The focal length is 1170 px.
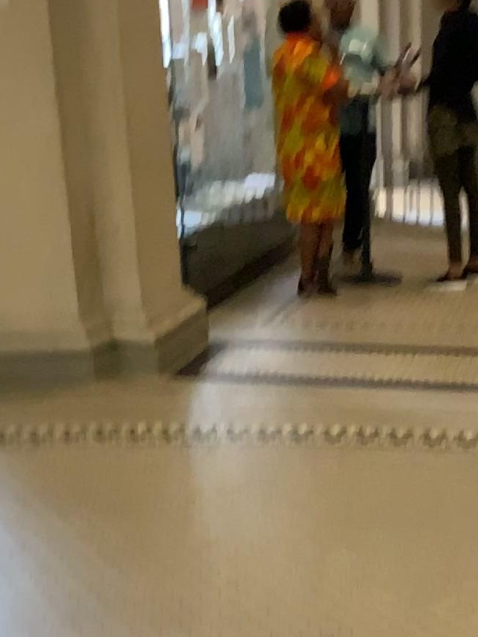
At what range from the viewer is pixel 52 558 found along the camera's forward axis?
3.33 m

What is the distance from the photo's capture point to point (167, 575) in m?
3.18

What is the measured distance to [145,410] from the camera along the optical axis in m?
4.64

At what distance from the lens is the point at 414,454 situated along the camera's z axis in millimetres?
4022

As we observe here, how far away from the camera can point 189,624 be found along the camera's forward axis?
289 centimetres

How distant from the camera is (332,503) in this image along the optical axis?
3.62m

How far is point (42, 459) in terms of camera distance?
4.18m
